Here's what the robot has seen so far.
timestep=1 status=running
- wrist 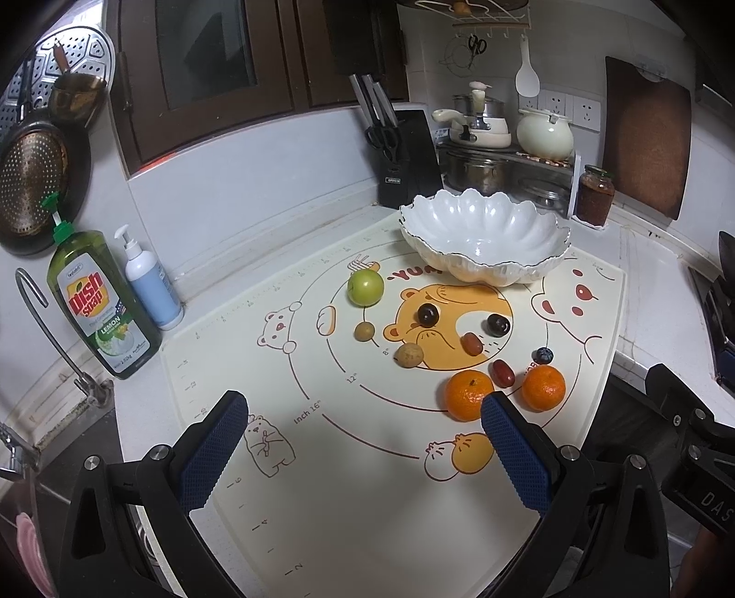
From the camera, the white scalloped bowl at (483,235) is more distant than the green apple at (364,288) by 12.9 centimeters.
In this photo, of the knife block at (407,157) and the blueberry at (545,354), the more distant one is the knife block.
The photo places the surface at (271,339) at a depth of 35.5 centimeters.
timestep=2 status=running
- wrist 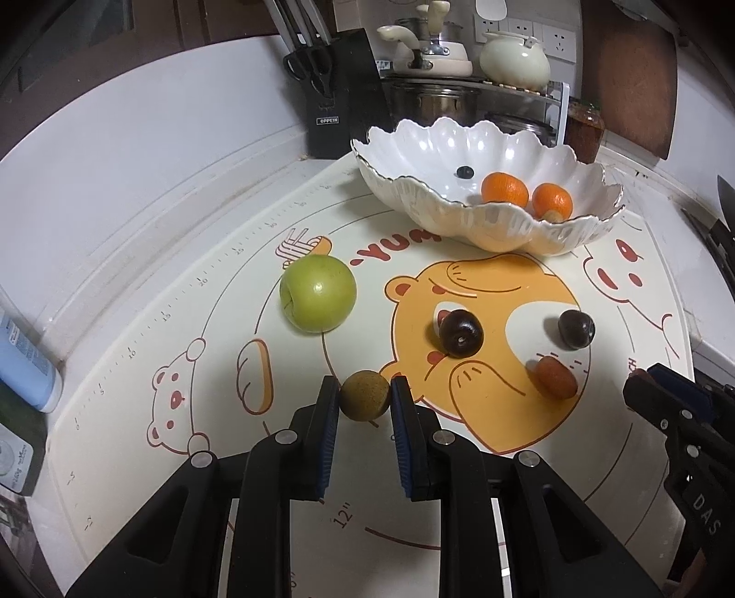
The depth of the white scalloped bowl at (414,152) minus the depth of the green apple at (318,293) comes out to 15.5 centimeters.
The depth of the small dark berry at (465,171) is 30.3 centimeters.
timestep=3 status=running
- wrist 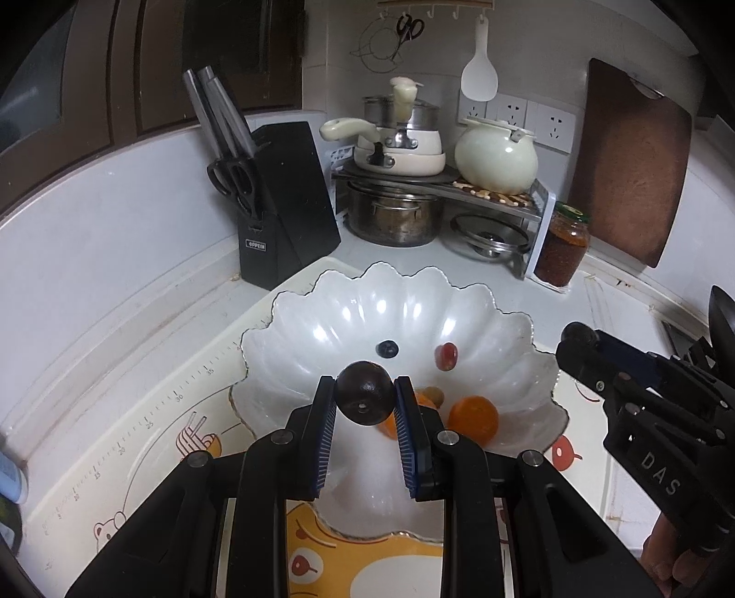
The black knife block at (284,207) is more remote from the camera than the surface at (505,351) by 6.7 centimeters.
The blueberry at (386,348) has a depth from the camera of 29.9 centimeters.
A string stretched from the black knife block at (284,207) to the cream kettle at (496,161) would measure 34.8 centimeters.
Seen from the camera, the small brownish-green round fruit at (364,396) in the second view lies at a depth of 10.9 centimeters.
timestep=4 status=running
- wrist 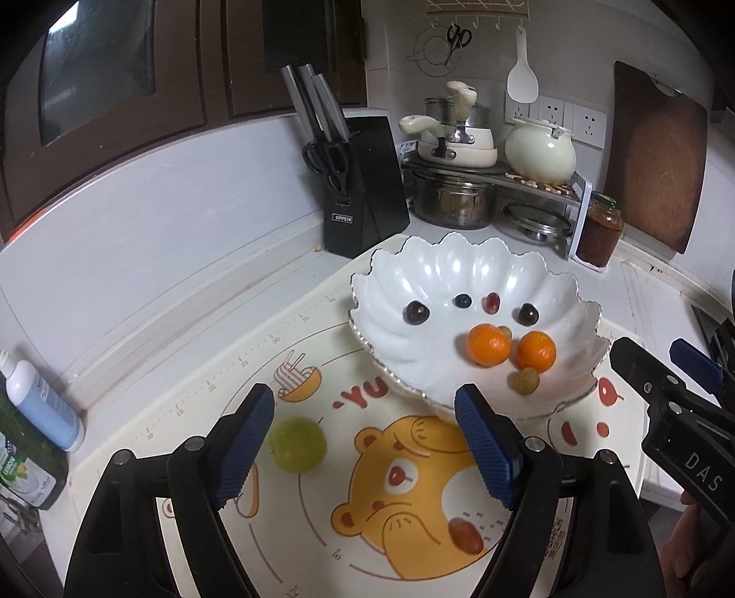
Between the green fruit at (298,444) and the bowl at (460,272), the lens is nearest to the green fruit.
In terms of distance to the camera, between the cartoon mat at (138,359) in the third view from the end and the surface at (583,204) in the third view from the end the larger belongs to the surface at (583,204) in the third view from the end.
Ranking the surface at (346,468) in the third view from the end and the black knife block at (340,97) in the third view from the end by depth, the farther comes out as the black knife block at (340,97) in the third view from the end.
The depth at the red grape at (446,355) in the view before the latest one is 29.1 centimeters.
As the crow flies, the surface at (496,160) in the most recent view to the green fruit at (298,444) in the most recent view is 62.2 centimeters.
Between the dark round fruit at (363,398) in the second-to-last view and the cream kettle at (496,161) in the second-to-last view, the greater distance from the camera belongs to the cream kettle.
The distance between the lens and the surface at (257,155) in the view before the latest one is 27.1 centimeters.
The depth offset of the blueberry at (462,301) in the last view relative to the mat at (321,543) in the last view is 18.4 centimeters.
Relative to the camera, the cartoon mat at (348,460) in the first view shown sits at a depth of 22.6 centimeters.
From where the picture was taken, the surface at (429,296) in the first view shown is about 38.1 centimeters away.
